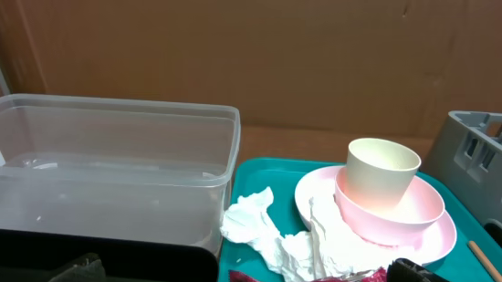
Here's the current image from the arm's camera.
<question>my fingertips and the grey rack located at (488,151): how far apart? Use centimeters. Roughly is fine. Spell it out.</question>
<answer>Forty-one centimetres.</answer>
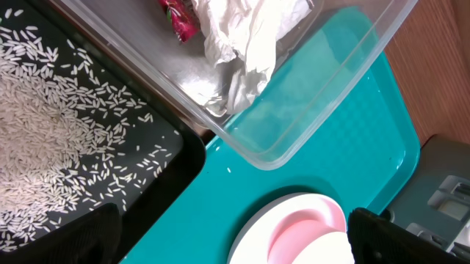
<question>my fingertips and the red wrapper located at (180,17): how far apart? Use centimeters. Roughly is fine. Spell it out.</question>
<answer>Fourteen centimetres.</answer>
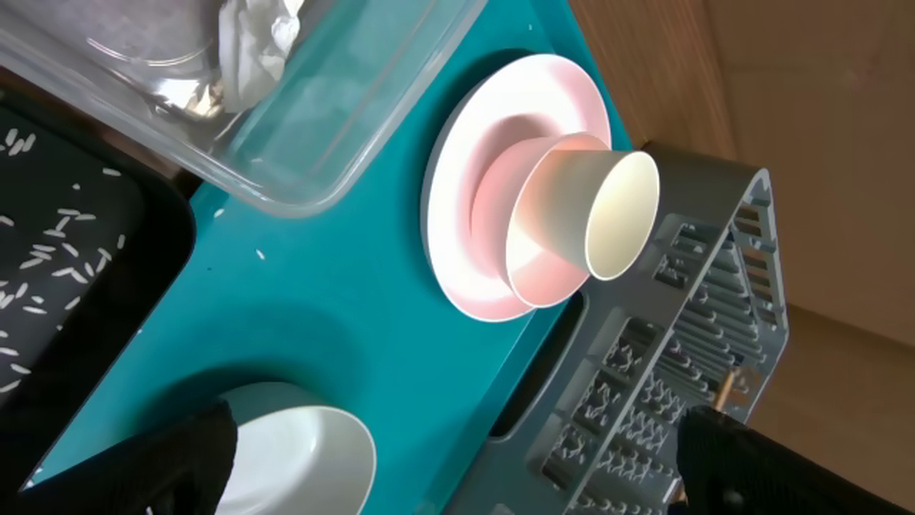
<question>my fingertips and the crumpled white napkin located at (258,42): how far apart? Use centimeters. Roughly is fine. Spell it out.</question>
<answer>Fifteen centimetres.</answer>
